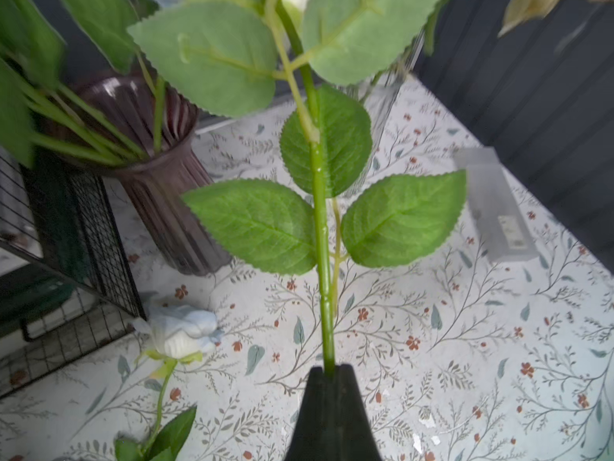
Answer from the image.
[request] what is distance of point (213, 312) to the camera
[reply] 350 millimeters
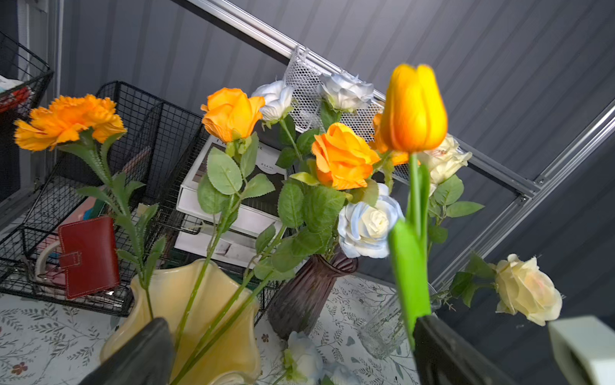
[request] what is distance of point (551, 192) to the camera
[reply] 732 millimeters
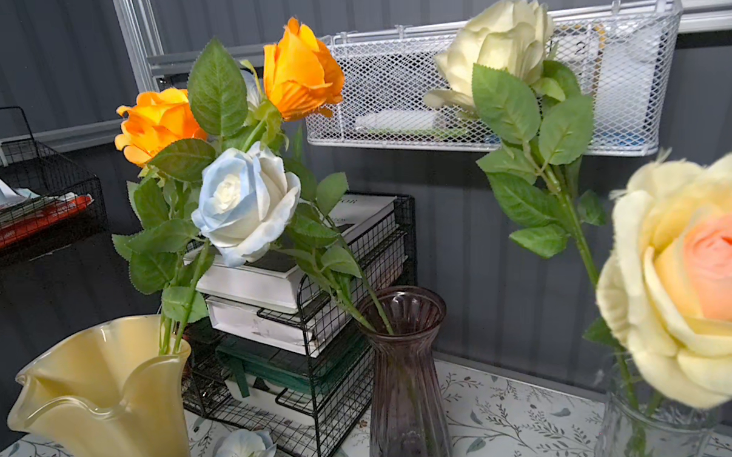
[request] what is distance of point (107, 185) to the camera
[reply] 768 millimeters
